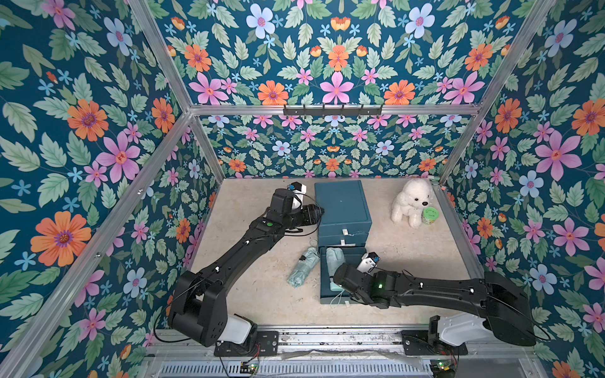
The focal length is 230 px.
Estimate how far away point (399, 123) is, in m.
1.02
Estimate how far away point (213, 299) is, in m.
0.41
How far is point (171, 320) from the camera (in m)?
0.44
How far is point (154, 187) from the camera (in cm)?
78.4
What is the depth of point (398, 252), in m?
0.96
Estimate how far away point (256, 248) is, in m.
0.55
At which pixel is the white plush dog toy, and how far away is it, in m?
(417, 194), 0.925 m
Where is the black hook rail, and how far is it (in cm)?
(342, 112), 93.6 cm
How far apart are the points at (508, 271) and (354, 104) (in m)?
0.86
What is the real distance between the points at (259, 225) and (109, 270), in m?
0.43
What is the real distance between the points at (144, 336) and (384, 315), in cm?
79.6
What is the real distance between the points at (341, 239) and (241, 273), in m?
0.43
